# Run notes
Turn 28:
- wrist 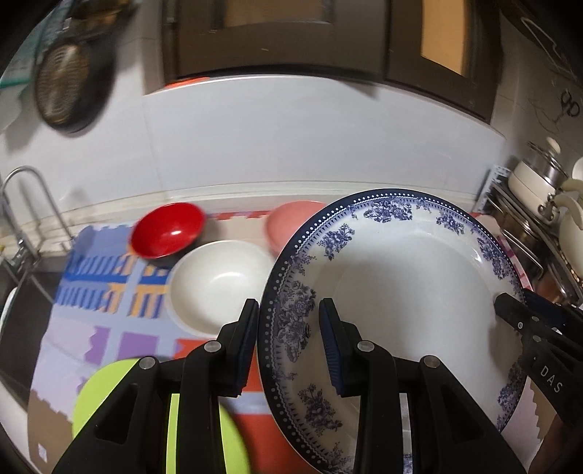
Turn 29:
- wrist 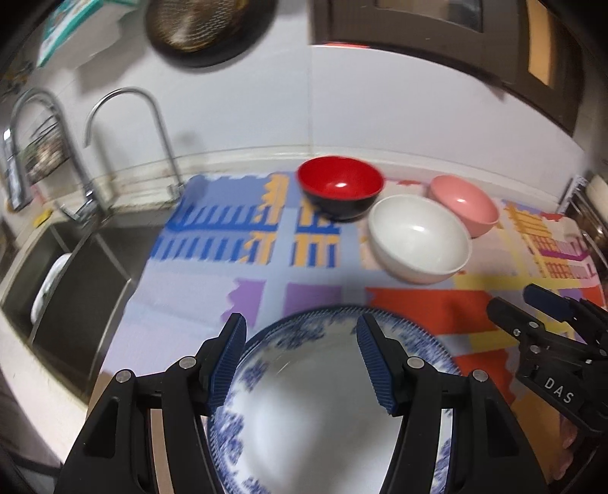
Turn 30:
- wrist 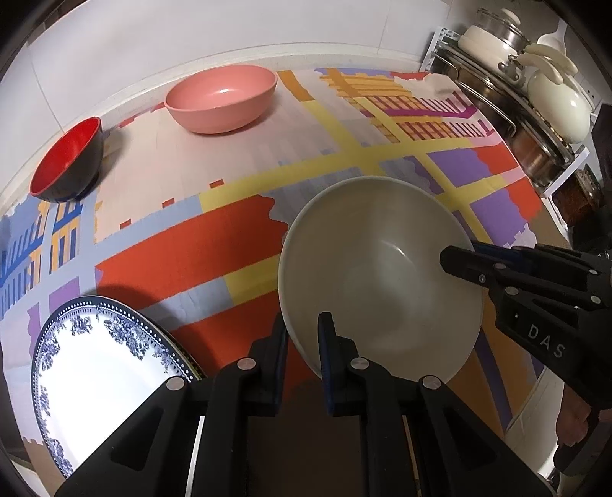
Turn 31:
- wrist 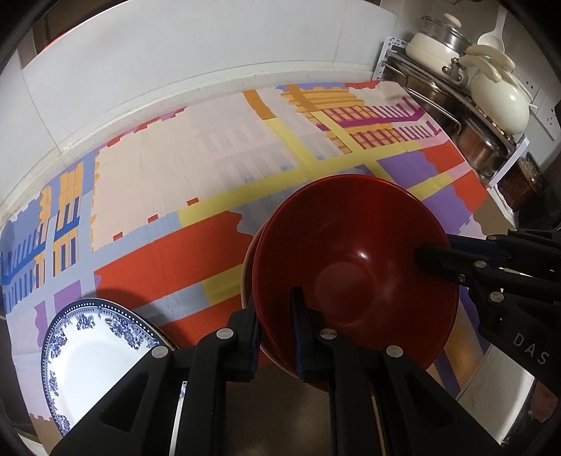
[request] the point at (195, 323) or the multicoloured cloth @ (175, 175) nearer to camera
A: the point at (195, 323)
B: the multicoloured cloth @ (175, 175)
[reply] A: the point at (195, 323)
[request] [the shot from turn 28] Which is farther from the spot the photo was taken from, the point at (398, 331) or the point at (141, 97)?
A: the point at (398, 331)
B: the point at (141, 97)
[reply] B: the point at (141, 97)
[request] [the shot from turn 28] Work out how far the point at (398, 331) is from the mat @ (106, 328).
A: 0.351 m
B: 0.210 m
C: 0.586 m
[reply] A: 0.351 m
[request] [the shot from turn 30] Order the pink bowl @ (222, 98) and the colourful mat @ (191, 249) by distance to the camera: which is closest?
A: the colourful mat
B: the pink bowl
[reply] A: the colourful mat
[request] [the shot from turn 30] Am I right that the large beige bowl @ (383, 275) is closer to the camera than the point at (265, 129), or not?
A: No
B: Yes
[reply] B: Yes
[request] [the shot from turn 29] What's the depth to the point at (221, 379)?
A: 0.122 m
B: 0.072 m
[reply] B: 0.072 m
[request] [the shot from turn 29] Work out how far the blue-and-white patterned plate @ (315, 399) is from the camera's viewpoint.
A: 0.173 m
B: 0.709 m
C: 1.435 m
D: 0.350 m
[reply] A: 0.173 m
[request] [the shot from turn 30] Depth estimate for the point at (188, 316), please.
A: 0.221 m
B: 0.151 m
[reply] B: 0.151 m
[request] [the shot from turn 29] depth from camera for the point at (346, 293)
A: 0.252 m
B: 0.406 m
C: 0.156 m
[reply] A: 0.252 m
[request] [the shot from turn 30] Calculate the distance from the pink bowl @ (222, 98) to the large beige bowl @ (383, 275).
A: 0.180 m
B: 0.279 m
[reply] B: 0.279 m
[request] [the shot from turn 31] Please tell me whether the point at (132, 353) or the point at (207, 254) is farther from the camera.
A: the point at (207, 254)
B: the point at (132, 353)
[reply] A: the point at (207, 254)
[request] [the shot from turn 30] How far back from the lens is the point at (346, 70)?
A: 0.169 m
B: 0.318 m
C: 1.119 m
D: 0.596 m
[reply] B: 0.318 m
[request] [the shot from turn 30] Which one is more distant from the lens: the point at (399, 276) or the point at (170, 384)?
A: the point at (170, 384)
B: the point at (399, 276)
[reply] B: the point at (399, 276)
